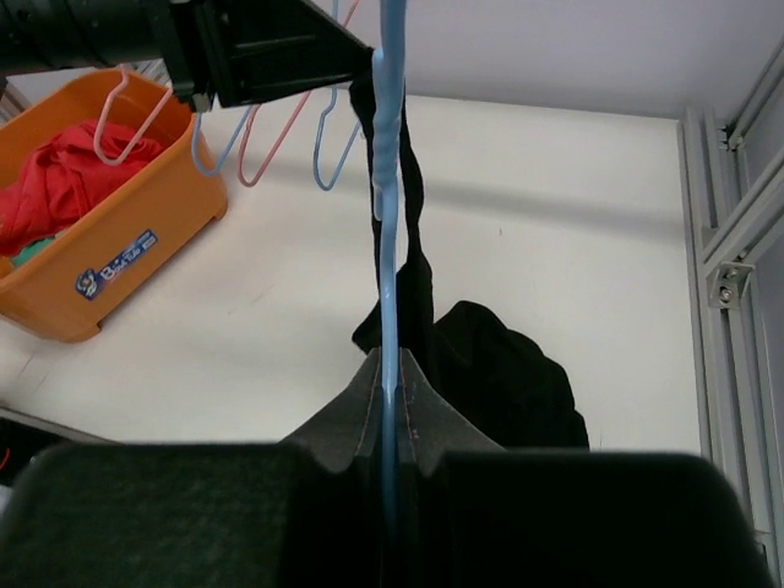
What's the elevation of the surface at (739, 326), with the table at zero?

1.2 inches.

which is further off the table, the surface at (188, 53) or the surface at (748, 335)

The surface at (188, 53).

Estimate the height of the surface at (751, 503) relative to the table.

1.1 inches.

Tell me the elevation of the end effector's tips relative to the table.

16.4 inches.

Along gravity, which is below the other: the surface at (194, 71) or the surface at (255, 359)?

The surface at (255, 359).

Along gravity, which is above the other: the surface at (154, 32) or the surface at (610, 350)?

The surface at (154, 32).

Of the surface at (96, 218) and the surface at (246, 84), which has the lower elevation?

The surface at (96, 218).

